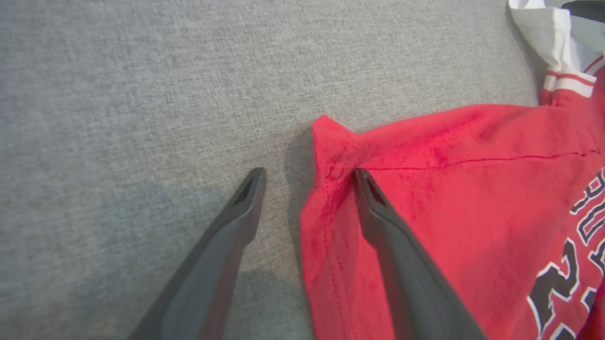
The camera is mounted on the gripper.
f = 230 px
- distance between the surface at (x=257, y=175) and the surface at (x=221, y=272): 38 mm
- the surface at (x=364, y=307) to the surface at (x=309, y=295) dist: 26 mm
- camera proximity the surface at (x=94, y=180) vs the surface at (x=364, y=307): the surface at (x=94, y=180)
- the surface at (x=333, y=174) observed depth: 105 mm
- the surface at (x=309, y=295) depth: 94 mm
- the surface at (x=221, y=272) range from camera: 63 mm
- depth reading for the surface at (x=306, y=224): 97 mm
